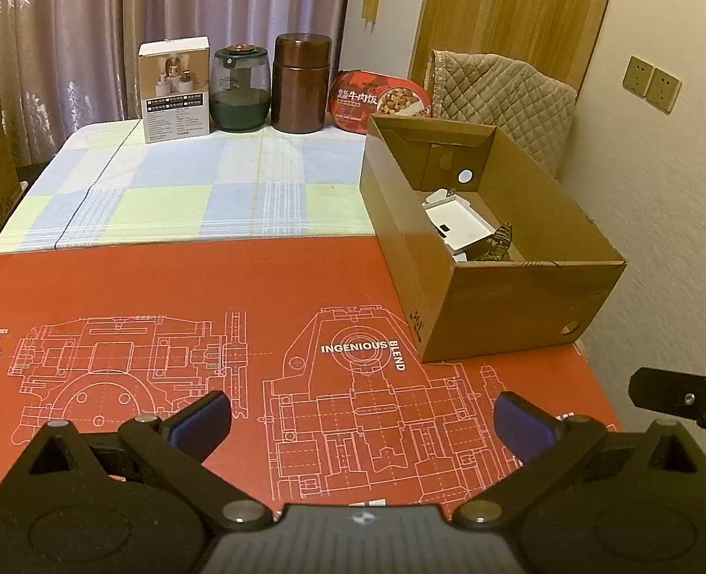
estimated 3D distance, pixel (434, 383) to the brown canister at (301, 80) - 23.5 inches
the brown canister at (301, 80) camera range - 27.2 inches
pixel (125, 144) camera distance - 26.4 inches
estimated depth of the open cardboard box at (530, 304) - 14.4 inches
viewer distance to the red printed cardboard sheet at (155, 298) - 16.6 inches
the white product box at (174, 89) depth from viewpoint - 24.8 inches
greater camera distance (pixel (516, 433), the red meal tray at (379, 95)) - the red meal tray at (379, 95)
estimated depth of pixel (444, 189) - 23.7 inches
